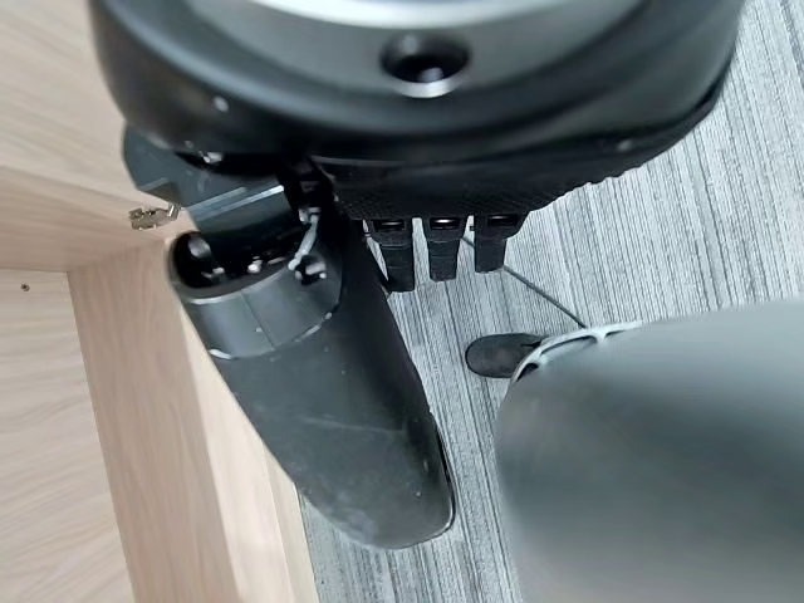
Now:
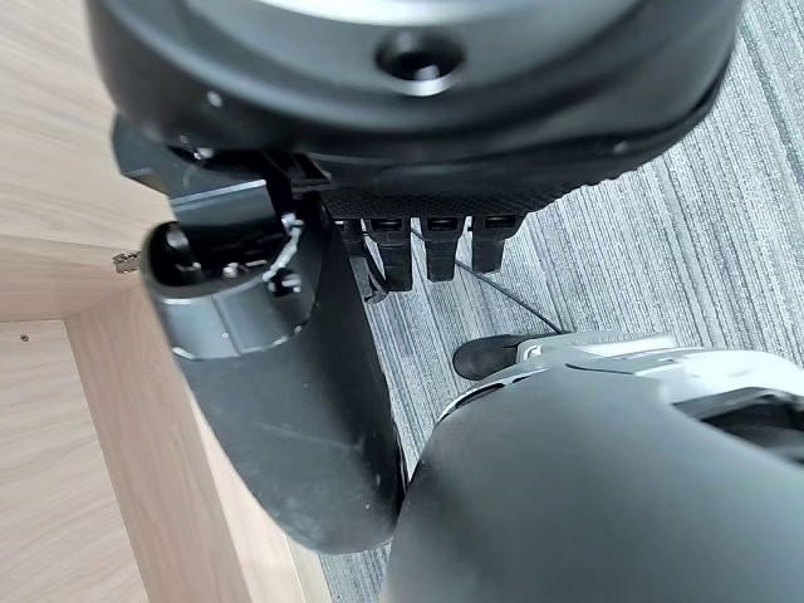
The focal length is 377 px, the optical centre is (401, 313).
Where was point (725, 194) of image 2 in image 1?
[761, 212]
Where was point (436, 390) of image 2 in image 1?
[444, 382]
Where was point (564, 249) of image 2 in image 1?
[592, 252]
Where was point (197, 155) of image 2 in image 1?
on the gripper
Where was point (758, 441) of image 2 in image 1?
out of view
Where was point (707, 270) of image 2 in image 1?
[735, 288]
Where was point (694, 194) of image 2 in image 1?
[730, 208]
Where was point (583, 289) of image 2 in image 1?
[607, 295]
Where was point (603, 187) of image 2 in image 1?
[639, 193]
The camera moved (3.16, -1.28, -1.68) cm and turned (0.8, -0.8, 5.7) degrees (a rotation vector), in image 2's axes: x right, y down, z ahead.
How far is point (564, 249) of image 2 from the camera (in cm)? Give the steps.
Same point in image 1: (592, 252)
Lens distortion: small
With the camera's turn undone = (592, 252) rotated by (-0.8, 0.8, -5.7) degrees = (591, 238)
Disparity in x = 591 - 564 = 27 px
Pixels from centre = 591 - 401 = 190 px
Depth = (focal length * move right - pixels from centre * move ahead) / disparity = (377 * 3.16 - 190 * (-1.68)) / 27 = (1191.32 - (-319.2)) / 27 = 1510.52 / 27 = 55.9 cm
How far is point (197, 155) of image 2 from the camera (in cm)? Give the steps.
Same point in image 1: it moves with the camera, so can't triangulate
Depth by eye ≈ 5.2 cm
